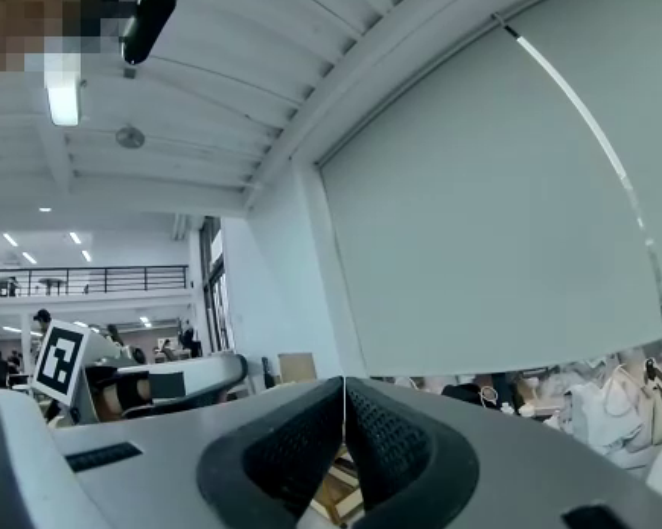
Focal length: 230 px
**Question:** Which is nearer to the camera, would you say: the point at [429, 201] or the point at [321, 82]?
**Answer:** The point at [429, 201].

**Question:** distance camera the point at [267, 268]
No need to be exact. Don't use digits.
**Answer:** Seven feet.

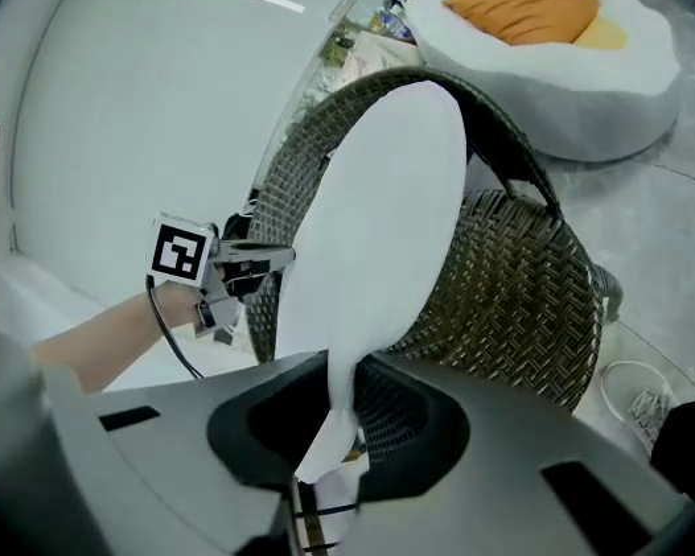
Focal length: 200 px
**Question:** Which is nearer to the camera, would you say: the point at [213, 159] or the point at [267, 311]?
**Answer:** The point at [267, 311].

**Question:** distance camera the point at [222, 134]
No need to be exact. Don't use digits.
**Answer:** Two feet.

